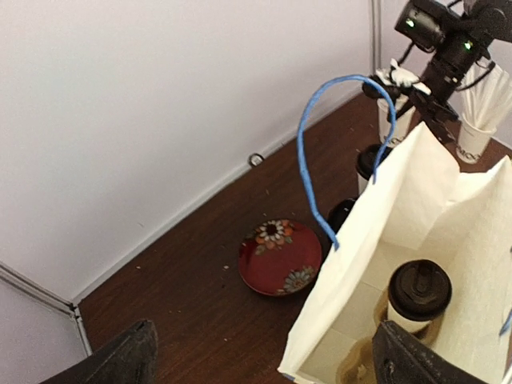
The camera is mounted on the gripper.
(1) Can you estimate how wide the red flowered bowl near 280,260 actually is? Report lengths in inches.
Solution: 6.0 inches
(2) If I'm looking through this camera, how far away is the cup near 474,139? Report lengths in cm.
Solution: 47.2 centimetres
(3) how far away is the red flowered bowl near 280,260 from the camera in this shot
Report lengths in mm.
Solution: 489 millimetres
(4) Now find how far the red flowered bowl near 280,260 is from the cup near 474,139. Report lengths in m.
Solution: 0.511 metres
